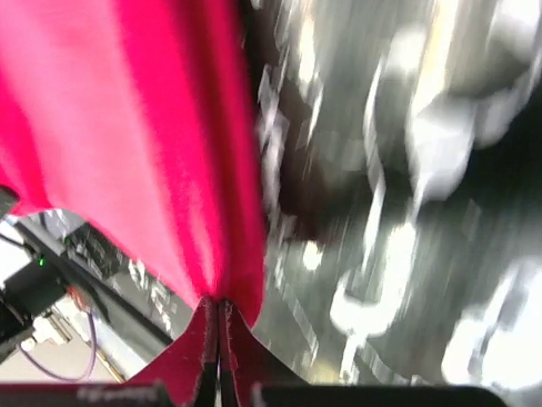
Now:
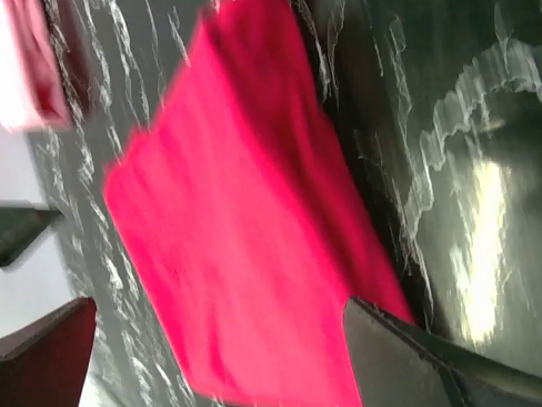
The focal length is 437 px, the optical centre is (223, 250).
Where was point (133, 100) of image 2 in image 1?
out of view
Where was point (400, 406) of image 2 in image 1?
on the gripper
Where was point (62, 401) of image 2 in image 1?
on the gripper
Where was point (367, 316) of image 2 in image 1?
on the gripper
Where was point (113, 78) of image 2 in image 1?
out of view
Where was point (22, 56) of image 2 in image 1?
out of view
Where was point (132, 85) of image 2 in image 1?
out of view
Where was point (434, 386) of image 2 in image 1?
on the gripper
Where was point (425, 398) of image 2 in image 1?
on the gripper
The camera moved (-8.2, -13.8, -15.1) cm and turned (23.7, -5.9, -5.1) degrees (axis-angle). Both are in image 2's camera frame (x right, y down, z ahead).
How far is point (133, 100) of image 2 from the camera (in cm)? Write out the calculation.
Same point in image 1: out of view, so can't triangulate
Depth ≈ 36.5 cm
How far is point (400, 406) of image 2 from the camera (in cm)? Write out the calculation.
Same point in image 1: it moves with the camera, so can't triangulate
Depth ≈ 10.3 cm
